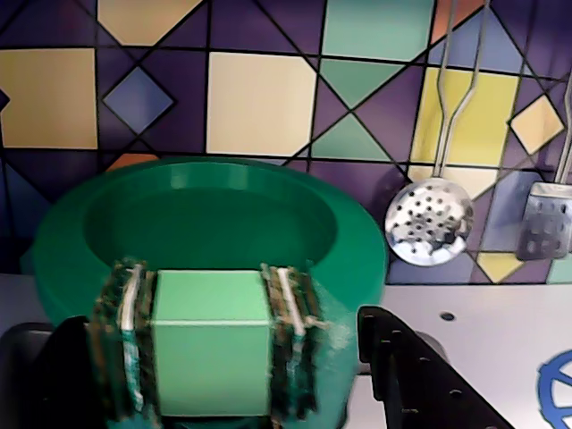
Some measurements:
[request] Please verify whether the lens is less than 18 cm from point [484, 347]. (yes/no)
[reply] no
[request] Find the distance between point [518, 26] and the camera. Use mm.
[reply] ~299 mm
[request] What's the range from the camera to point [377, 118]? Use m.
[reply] ~0.313 m
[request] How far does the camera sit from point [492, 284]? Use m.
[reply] ~0.380 m
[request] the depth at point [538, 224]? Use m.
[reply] ~0.344 m
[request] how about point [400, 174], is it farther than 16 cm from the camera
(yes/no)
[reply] yes
